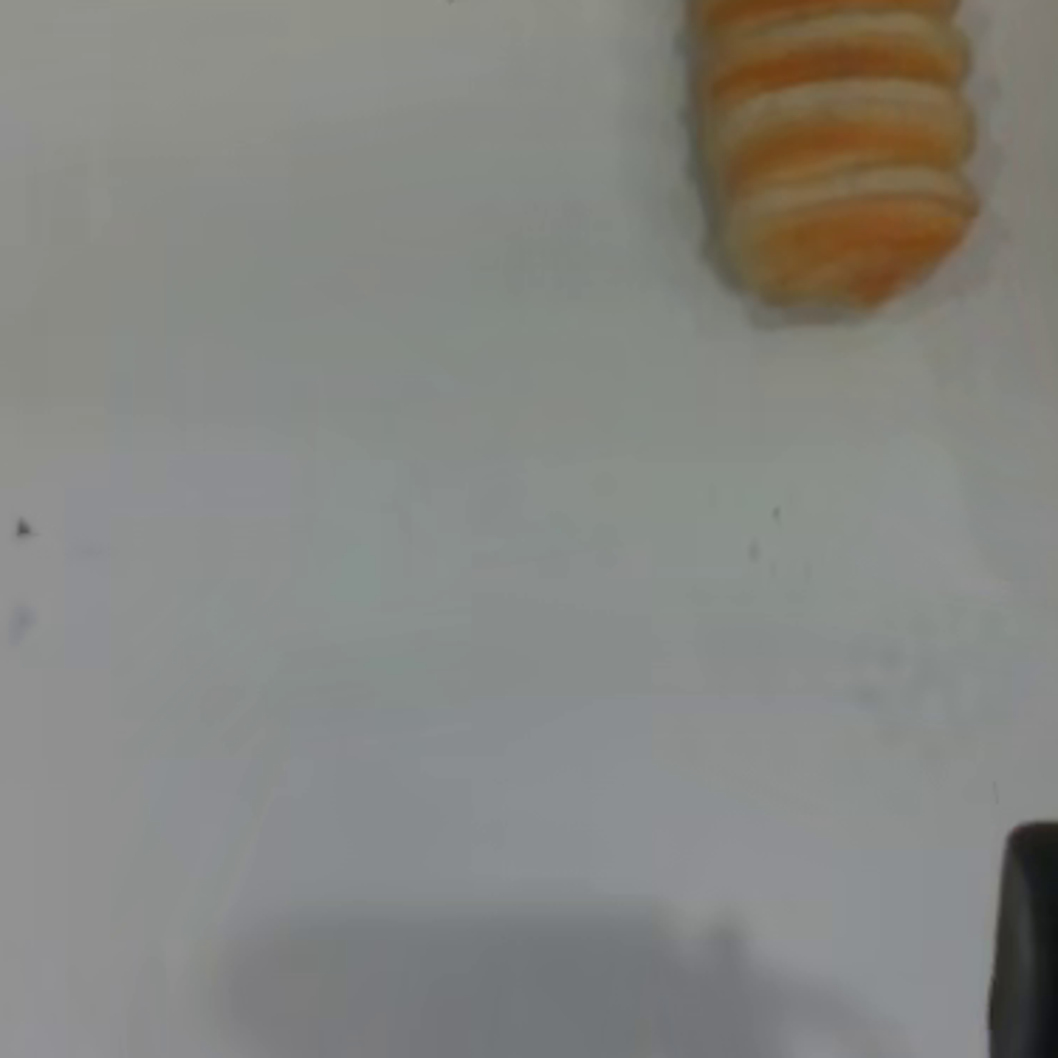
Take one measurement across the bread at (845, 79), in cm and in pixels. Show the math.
Actual span ≈ 6.5 cm
Endpoints: (689, 86), (968, 75)
Apparent span = √((968 − 689)² + (86 − 75)²) = 279 px
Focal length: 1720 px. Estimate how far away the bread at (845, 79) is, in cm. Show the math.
Depth = focal length × actual span ÷ apparent span = 1720 × 6.5 ÷ 279 = 40.1 cm
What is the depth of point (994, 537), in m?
0.406
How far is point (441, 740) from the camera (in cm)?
38.4
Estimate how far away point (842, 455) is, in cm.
40.8
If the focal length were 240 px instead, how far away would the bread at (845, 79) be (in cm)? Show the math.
Depth = focal length × actual span ÷ apparent span = 240 × 6.5 ÷ 279 = 5.6 cm
